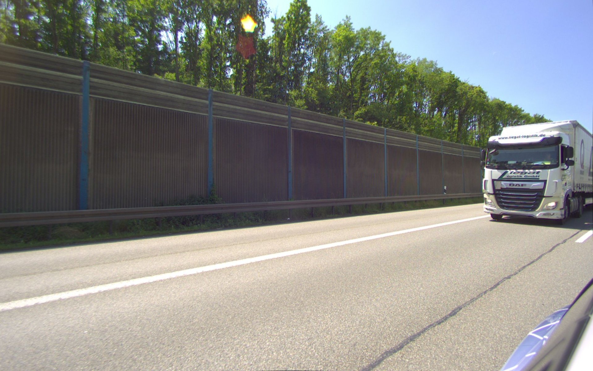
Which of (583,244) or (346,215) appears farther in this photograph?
(346,215)

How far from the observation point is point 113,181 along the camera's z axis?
31.6ft

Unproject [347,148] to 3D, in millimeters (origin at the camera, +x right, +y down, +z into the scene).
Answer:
(3068, -1773, 17138)

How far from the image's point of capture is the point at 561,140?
10850 mm

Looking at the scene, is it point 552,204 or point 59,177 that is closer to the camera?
point 59,177

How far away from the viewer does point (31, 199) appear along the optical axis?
8356mm

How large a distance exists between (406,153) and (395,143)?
4.51 ft

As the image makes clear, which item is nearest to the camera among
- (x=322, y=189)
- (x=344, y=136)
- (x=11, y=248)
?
(x=11, y=248)

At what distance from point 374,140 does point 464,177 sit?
42.2 ft

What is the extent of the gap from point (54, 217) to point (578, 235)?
1426cm

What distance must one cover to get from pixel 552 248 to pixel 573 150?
7.48 m

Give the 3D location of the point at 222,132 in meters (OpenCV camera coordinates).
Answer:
(-2.78, -1.87, 12.12)

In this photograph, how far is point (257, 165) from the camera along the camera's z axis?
13.1 m

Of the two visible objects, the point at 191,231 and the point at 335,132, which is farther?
the point at 335,132

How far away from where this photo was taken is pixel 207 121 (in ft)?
38.7

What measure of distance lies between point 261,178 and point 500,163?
9.70 meters

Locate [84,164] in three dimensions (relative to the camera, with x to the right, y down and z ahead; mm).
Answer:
(-6219, -492, 9180)

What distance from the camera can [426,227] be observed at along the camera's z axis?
33.6 feet

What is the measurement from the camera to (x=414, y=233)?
9.00 meters

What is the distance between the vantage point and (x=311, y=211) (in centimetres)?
1413

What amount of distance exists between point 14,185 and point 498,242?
12631 mm

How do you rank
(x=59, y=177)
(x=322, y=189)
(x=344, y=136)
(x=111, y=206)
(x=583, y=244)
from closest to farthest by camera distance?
(x=583, y=244) → (x=59, y=177) → (x=111, y=206) → (x=322, y=189) → (x=344, y=136)

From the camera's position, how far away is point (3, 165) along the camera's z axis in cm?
801
